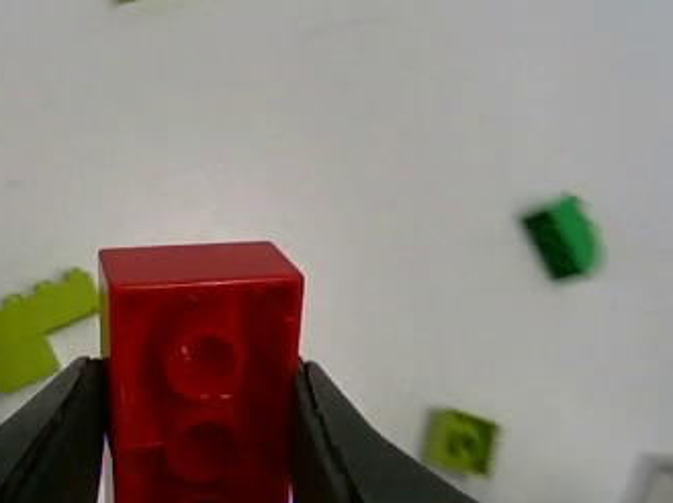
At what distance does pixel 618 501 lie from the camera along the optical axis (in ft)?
1.621

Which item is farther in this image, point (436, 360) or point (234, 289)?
point (436, 360)

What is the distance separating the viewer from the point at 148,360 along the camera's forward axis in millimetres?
126

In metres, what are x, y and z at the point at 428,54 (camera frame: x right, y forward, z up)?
(0.055, 0.512, 0.121)

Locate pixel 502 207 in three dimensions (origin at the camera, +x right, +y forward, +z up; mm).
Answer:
(100, 507, 26)

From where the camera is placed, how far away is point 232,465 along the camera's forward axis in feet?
0.442

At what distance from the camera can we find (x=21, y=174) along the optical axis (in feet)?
1.361

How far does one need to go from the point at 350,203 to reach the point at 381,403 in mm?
117

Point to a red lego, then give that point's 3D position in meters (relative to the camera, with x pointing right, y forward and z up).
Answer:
(199, 324), at (-0.022, 0.126, -0.012)

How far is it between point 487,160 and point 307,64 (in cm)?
12.6

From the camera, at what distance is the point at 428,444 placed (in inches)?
17.83

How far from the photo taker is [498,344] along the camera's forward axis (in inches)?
19.21

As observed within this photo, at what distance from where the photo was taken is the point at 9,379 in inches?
14.34

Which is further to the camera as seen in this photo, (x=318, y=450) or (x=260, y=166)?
(x=260, y=166)

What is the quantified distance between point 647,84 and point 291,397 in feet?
1.628

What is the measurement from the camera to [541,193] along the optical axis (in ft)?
1.701

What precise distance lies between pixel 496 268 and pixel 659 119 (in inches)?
6.44

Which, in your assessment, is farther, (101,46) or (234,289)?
(101,46)
